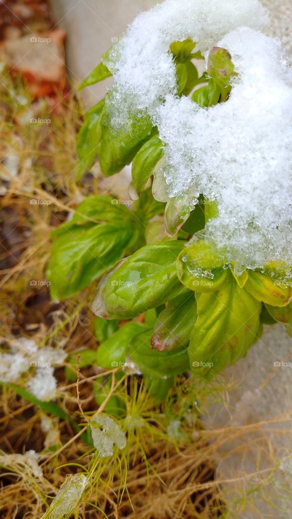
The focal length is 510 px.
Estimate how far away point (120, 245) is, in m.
0.323
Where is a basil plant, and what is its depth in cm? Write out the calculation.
Location: (158, 252)
Opposite edges: (101, 63), (163, 397)
Size in the image = √((163 - 101)² + (397 - 63)²) = 340 px
Real size ≈ 17.7 cm
Distance = focal length · real size / size in the image = 510 · 17.7 / 340 = 26.6 cm
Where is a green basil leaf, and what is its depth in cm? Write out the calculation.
Location: (89, 245)
Opposite edges: (51, 294), (122, 205)
Size in the image = √((122 - 51)² + (294 - 205)²) = 114 px
Real size ≈ 7.3 cm
Distance = focal length · real size / size in the image = 510 · 7.3 / 114 = 32.7 cm
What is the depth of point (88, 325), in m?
0.437
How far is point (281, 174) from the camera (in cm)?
22.7
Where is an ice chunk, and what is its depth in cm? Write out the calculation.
Location: (106, 435)
Opposite edges: (98, 414), (113, 453)
Size in the image = √((113 - 98)² + (453 - 414)²) = 42 px
Real size ≈ 2.3 cm
Distance = focal length · real size / size in the image = 510 · 2.3 / 42 = 27.9 cm
